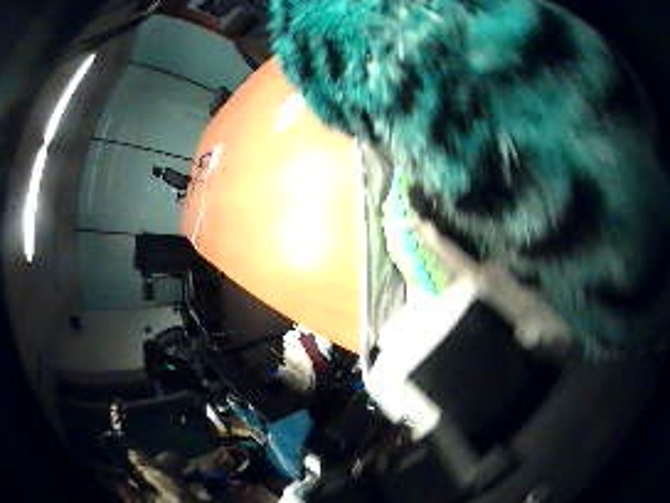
Query: Am I right that pixel (338, 250) is closer to the camera than pixel (378, 220), or not?
(A) No
(B) Yes
Result: (A) No
Query: How far is pixel (338, 250) to pixel (378, 220)?
(A) 61 millimeters
(B) 91 millimeters
(C) 204 millimeters
(D) 137 millimeters
Result: (C) 204 millimeters
Query: Please determine whether pixel (338, 279) is closer to the camera than pixel (299, 302).
(A) Yes
(B) No
Result: (A) Yes
Query: How far off is pixel (328, 183) from whoever took this picture?
(A) 455 millimeters
(B) 213 millimeters
Result: (A) 455 millimeters
Query: Checking: how far is pixel (257, 191) from my camera right now?
(A) 671 millimeters
(B) 367 millimeters
Result: (A) 671 millimeters
